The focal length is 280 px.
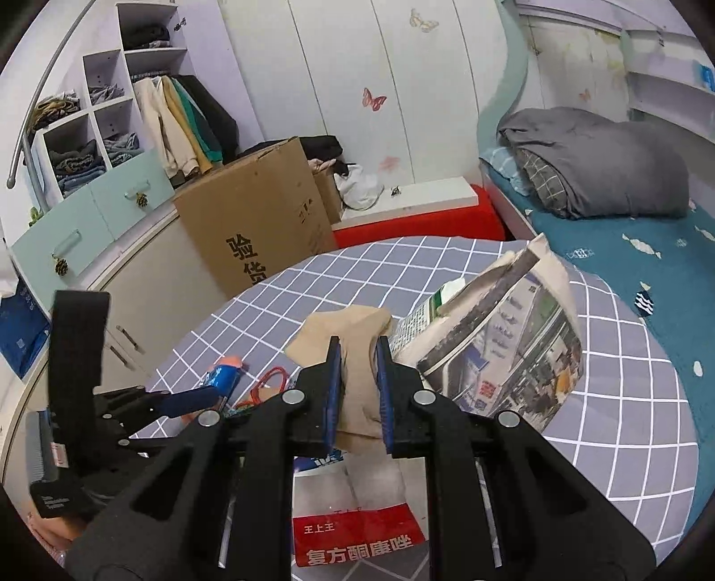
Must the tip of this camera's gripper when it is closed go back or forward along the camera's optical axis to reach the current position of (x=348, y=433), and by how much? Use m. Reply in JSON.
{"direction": "back", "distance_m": 0.039}

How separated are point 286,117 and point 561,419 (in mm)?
1534

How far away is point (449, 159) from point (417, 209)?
1.331 ft

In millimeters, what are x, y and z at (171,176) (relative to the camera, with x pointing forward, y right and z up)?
(888, -770, 410)

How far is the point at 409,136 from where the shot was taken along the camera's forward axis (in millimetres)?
1256

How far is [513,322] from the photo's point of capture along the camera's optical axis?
0.149 meters

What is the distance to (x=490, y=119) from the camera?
110.1 cm

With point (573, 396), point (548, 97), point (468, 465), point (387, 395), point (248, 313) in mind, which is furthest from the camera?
point (548, 97)

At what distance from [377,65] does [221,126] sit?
799 millimetres

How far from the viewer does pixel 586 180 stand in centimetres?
61.8

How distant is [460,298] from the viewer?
0.157 m

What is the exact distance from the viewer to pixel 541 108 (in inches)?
39.31

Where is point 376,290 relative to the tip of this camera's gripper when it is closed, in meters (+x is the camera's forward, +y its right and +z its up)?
(0.161, 0.018, 0.021)

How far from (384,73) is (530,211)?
3.020ft

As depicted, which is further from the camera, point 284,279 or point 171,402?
point 284,279

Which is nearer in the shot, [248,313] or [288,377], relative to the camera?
[288,377]

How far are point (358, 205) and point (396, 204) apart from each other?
0.178 m

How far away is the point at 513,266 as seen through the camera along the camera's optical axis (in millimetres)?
166

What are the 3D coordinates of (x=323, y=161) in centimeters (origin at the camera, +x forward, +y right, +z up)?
(118.6, -16.0, 52.8)

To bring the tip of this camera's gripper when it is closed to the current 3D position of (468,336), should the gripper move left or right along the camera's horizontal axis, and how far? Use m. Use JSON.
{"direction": "right", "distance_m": 0.060}

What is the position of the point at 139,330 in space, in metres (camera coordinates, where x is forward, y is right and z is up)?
(0.659, -0.696, -0.175)

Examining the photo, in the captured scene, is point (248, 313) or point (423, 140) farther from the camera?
point (423, 140)

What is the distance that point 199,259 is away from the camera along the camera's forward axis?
97.5cm

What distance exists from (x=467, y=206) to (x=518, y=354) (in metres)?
1.097

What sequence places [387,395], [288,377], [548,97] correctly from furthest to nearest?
1. [548,97]
2. [288,377]
3. [387,395]

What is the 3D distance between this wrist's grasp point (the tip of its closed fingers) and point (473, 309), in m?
0.073

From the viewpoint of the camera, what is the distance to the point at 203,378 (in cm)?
24.7
